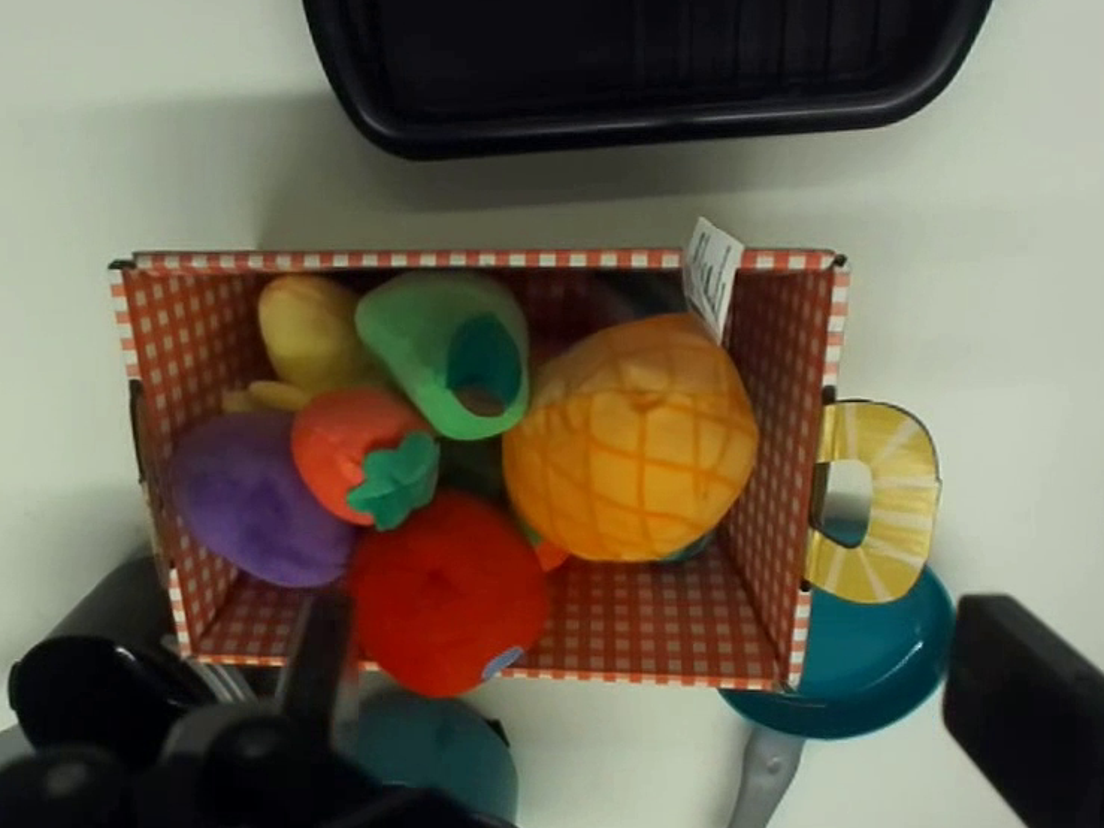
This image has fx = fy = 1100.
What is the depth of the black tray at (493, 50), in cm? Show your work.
True size ≈ 24.5 cm
Edge pixels: (320, 54), (964, 54)
Apparent size = 964 − 320 = 644 px
Depth = focal length × true size ÷ apparent size = 1100 × 24.5 ÷ 644 = 41.8 cm
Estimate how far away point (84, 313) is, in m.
0.53
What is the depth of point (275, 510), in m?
0.41
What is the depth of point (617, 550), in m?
0.40
